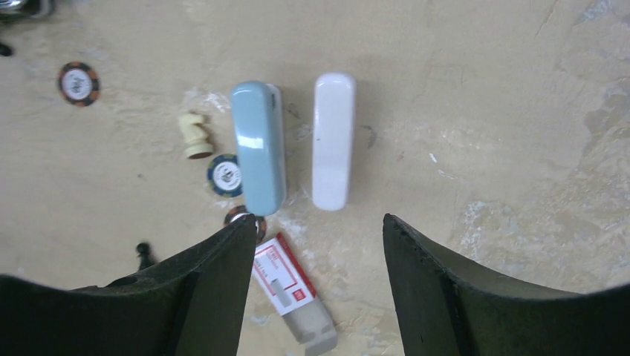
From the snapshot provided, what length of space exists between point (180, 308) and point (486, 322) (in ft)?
0.211

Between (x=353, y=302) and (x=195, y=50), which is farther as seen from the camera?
(x=353, y=302)

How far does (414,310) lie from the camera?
101mm

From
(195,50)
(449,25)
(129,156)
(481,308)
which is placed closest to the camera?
(481,308)

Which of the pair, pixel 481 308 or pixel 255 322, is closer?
pixel 481 308

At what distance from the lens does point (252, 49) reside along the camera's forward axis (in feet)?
0.894

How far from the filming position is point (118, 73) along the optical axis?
11.35 inches

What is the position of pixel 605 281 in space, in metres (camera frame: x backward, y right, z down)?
(-0.275, 0.246, 0.086)

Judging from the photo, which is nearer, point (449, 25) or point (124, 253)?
point (449, 25)

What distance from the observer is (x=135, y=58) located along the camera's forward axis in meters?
0.284

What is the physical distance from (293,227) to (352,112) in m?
0.125

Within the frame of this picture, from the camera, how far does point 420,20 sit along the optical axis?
0.838 feet

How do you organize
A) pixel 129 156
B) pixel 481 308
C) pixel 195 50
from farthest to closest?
pixel 129 156, pixel 195 50, pixel 481 308

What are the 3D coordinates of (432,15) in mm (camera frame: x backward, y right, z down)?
(-254, 88, -133)

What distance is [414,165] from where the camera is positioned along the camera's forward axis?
0.275 meters

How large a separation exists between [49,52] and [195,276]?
33.5 cm

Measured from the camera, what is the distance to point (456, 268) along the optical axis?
8.5cm

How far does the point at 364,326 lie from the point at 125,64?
1.071ft

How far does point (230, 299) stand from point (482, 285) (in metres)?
0.076

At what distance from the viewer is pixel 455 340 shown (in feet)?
0.228

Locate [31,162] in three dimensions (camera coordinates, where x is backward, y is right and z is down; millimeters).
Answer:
(-313, -284, -19)

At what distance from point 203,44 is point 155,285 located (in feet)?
0.855

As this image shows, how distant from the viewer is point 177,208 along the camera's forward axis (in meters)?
0.305
